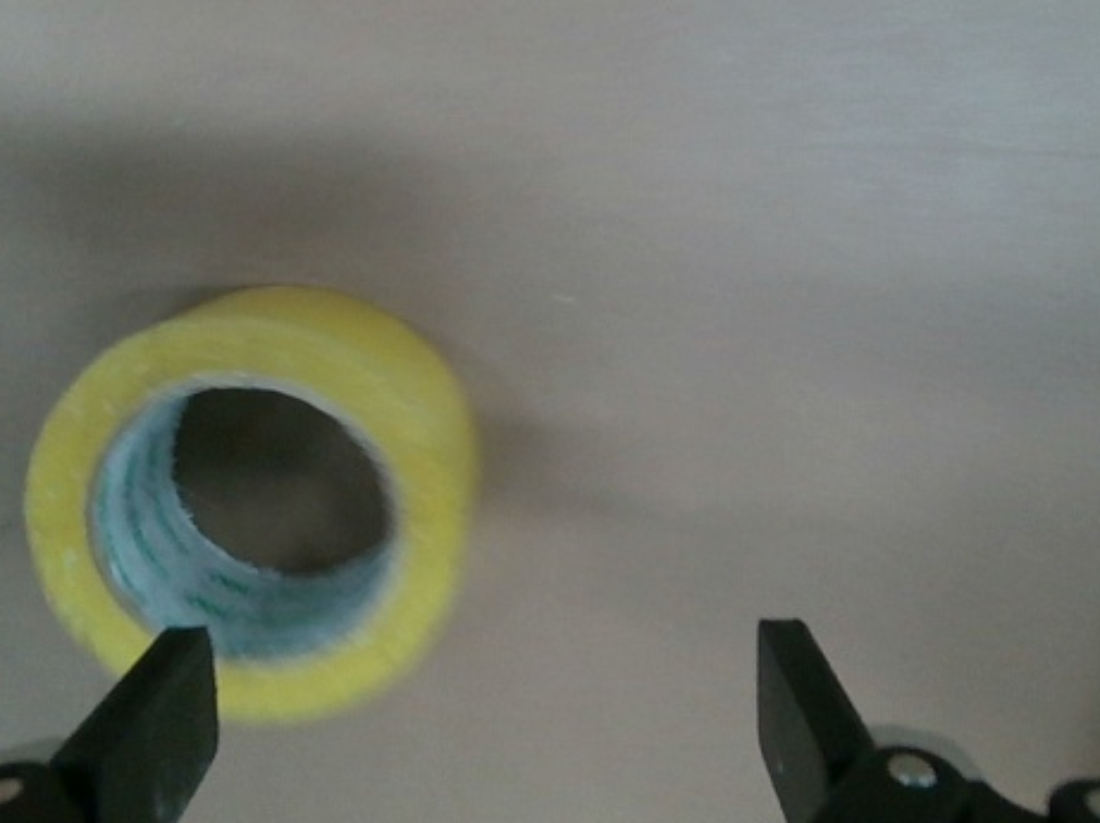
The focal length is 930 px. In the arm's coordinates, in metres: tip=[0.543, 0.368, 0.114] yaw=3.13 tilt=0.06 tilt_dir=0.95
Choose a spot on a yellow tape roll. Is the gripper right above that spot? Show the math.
Yellow tape roll: at (311, 645)
Where the gripper would land: (519, 445)
Offset right in the image ≈ -0.053 m
Offset up in the image ≈ -0.039 m
Image right, in the arm's axes = (cos(yaw), sin(yaw)) = (cos(3.13), sin(3.13)) = (-1.000, 0.012)
Image up, in the arm's axes = (-sin(yaw), cos(yaw)) = (-0.012, -1.000)
Move = offset right · image right + offset up · image up = -0.053 · (-1.000, 0.012) + (-0.039) · (-0.012, -1.000) = (0.053, 0.038) m
New position = tip + move = (0.543, 0.368) + (0.053, 0.038) = (0.596, 0.406) m
Length of the move = √(0.053² + 0.038²) = 0.065 m
Lined up (within 0.02 m)? 0.065 ≥ 0.02, so no
